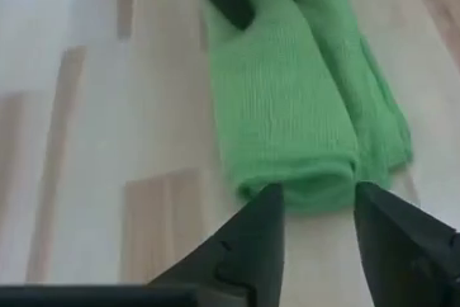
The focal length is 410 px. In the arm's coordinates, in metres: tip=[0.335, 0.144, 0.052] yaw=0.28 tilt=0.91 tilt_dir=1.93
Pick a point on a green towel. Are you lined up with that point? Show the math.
Green towel: pixel (311, 123)
Going straight down, the gripper lands at: (323, 261)
Error right in the picture: about -0.003 m
Error up in the picture: about 0.049 m
Picture right, in the arm's axes = (cos(yaw), sin(yaw)) = (cos(0.28), sin(0.28)) = (0.961, 0.276)
Picture up, in the arm's axes = (-sin(yaw), cos(yaw)) = (-0.276, 0.961)
Move = error right * picture right + error up * picture up = -0.003 * (0.961, 0.276) + 0.049 * (-0.276, 0.961) = (-0.016, 0.046) m
Target = tip + move = (0.335, 0.144) + (-0.016, 0.046) = (0.319, 0.190) m
Distance to move = sqrt((-0.016)^2 + 0.046^2) = 0.049 m
Lined up (within 0.02 m)? 0.049 >= 0.02, so no
